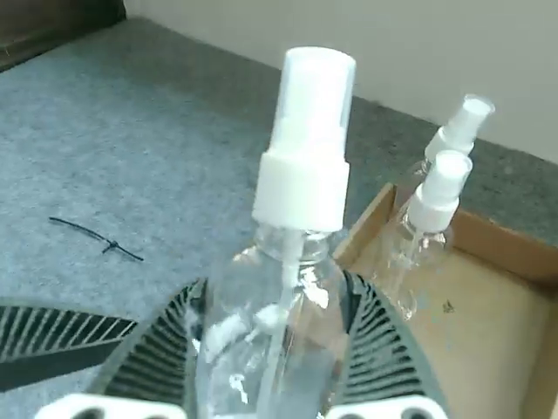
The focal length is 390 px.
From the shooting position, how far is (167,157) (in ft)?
1.35

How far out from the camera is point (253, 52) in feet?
1.75

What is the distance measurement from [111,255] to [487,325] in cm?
29.7

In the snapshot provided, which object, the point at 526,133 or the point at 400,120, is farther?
the point at 400,120

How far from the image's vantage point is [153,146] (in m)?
0.42

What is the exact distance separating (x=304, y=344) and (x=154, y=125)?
0.40 metres

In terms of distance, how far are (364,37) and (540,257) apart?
0.28 meters

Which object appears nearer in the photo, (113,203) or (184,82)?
(113,203)

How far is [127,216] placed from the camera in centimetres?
35.9

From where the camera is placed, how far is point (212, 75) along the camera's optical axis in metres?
0.52

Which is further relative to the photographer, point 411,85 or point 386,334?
point 411,85

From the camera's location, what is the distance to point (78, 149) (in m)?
0.42

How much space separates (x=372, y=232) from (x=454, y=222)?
6.3cm

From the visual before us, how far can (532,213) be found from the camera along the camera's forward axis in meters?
0.35

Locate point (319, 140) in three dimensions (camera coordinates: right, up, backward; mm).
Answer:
(7, 15, -84)

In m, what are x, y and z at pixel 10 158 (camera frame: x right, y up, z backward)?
(-0.295, 0.055, -0.417)

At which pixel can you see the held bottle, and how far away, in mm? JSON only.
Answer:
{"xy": [296, 201], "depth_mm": 90}

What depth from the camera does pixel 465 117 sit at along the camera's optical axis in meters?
0.21
